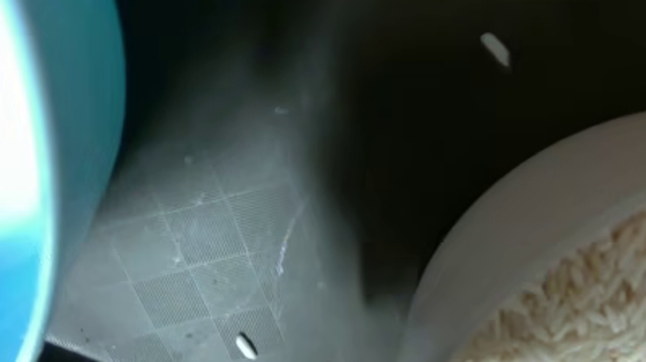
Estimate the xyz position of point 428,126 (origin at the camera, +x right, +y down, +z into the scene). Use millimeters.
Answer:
(19, -10, 96)

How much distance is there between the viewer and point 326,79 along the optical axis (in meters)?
0.094

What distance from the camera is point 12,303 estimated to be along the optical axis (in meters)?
0.094

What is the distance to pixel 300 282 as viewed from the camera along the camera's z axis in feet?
0.356

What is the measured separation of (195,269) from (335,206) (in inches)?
1.25

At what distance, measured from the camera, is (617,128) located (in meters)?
0.091

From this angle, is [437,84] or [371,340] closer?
[437,84]

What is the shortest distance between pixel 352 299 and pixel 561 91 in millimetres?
58

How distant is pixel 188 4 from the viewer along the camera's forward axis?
0.299 ft

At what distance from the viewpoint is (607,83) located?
3.56 inches

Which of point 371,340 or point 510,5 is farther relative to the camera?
point 371,340

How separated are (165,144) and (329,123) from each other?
30mm

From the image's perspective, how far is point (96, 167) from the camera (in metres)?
0.077

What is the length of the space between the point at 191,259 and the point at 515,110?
0.069m

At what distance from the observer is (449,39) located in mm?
90

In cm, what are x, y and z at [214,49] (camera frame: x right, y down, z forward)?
(-1.8, -2.2, 9.3)

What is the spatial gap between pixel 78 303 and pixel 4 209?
24 millimetres

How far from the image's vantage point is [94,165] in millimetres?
75

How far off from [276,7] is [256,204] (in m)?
0.036

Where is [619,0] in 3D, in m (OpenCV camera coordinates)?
(0.050, -0.031, 0.086)
